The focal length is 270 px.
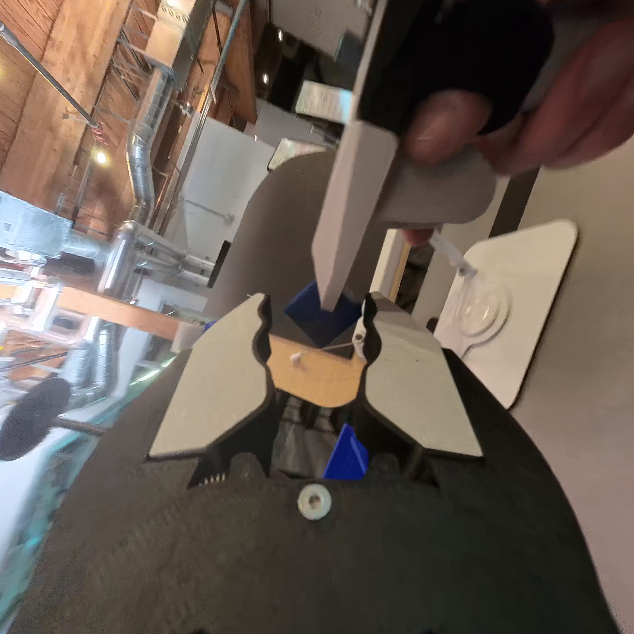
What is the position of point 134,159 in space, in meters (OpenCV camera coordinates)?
(-1.844, -1.597, 2.694)

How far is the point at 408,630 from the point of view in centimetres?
3.6

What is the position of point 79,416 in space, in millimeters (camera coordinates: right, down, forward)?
(-2602, 1089, 2909)

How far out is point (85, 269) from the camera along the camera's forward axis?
9.500 ft

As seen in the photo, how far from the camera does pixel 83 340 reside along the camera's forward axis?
2528mm

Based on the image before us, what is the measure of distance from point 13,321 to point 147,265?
129.2 centimetres

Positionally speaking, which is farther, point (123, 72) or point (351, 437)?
point (123, 72)

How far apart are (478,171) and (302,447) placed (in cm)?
363.8

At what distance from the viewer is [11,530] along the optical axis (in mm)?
2333

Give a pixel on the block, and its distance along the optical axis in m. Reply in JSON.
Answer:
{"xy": [308, 315], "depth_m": 0.117}

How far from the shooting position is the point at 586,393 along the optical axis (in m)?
0.223

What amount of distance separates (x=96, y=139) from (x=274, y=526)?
3386mm

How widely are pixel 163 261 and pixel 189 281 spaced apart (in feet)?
2.528

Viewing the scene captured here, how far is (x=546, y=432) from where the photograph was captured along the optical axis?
24.2 centimetres

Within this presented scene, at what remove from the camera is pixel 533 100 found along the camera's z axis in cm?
10.0

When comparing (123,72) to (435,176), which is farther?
(123,72)

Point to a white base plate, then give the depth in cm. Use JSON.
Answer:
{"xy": [514, 308], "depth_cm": 31.1}

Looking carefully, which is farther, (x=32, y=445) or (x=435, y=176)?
(x=32, y=445)

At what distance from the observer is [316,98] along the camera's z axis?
143.3cm
